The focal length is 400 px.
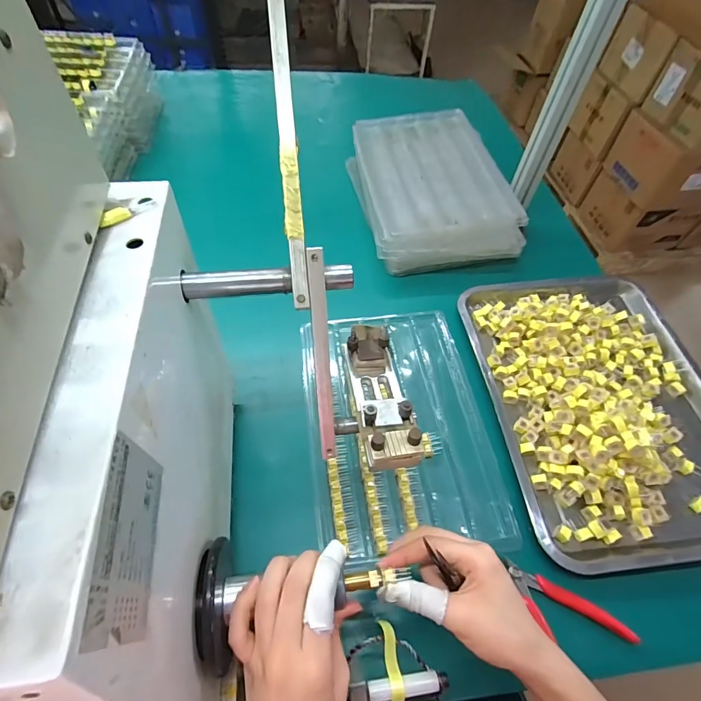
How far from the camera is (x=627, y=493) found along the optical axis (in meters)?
0.438

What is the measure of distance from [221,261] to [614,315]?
974 millimetres

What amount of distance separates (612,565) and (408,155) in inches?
25.25

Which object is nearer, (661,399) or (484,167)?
(661,399)

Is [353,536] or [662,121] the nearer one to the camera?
[353,536]

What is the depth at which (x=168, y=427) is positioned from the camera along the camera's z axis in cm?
24.5

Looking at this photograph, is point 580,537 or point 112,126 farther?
point 112,126

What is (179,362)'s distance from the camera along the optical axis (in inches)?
11.02

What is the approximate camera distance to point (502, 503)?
1.457 feet

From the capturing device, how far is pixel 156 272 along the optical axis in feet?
0.795

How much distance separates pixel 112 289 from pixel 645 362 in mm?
612

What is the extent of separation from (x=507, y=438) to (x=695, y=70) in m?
1.422

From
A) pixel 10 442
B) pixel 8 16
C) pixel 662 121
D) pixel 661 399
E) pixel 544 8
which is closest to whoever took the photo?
pixel 10 442

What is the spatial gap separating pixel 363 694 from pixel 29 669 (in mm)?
251

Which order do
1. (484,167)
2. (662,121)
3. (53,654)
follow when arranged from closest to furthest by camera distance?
(53,654) → (484,167) → (662,121)

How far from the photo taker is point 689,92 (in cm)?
122.2

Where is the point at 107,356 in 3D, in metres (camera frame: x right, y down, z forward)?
(-0.119, 0.003, 0.195)

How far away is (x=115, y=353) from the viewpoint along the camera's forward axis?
19.7cm

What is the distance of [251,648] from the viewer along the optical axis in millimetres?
265

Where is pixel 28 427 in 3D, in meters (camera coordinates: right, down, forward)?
(-0.129, 0.031, 0.158)

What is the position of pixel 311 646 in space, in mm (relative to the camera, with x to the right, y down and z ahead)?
(-25, 191, 254)

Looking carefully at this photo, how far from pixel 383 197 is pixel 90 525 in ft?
1.951

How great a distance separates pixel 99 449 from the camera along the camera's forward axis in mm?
165
